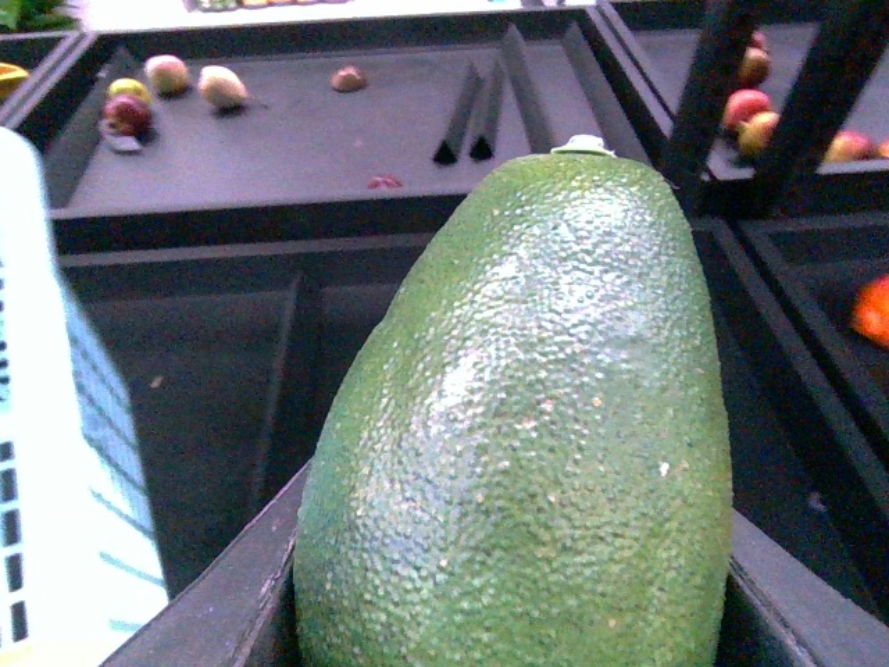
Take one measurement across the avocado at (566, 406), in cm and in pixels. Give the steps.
Physical size ≈ 5.0 cm
Opposite edges: (332, 406), (724, 406)
Size in the image = 724 - 332 = 392 px
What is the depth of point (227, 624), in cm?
5.9
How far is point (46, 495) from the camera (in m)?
0.17
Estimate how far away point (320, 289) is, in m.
0.77
